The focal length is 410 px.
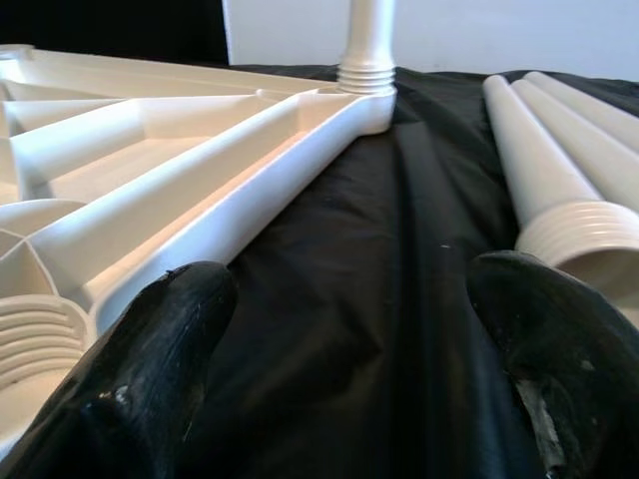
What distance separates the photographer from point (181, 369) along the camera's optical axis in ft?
0.225

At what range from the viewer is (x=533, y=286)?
0.076m

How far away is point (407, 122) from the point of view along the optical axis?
0.390 metres

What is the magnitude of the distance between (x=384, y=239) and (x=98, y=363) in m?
0.173

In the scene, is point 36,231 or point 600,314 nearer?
point 600,314

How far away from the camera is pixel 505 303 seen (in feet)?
0.278

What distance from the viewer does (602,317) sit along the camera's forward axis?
6.4 cm

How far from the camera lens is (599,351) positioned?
6.0 centimetres

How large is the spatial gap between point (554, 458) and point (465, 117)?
0.391m

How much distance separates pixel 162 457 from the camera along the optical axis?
66 mm

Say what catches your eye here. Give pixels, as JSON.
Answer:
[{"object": "loose legs", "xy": [543, 166]}]

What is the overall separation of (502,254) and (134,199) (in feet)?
0.473

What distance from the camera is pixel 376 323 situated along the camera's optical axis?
159mm

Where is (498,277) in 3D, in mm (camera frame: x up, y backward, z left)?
(-10, -87, -39)

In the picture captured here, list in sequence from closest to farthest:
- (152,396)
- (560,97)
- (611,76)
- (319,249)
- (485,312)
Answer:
(152,396), (485,312), (319,249), (560,97), (611,76)

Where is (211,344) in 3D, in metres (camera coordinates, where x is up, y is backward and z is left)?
(-0.024, -0.086, 0.022)

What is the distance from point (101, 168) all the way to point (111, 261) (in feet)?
0.419

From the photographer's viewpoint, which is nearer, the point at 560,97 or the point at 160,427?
the point at 160,427
